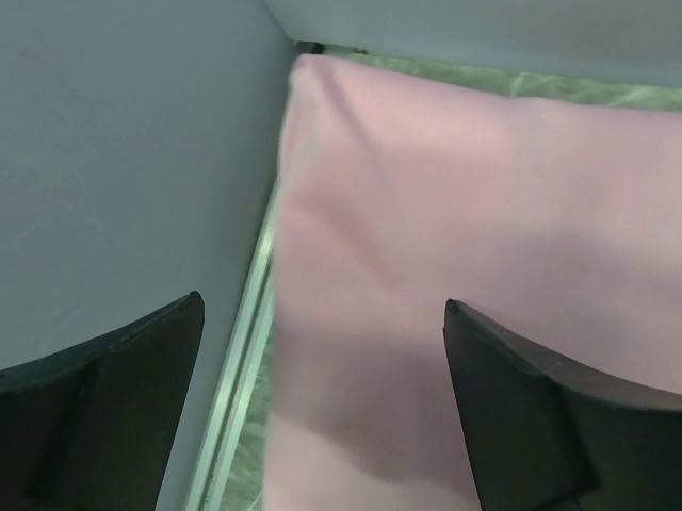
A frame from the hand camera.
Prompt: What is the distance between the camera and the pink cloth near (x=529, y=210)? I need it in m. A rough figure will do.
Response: 0.17 m.

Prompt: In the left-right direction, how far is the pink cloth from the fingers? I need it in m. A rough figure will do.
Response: 0.08 m right.

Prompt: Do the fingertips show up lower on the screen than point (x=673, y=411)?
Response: No.

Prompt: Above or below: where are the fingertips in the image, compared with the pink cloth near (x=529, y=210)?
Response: Below.

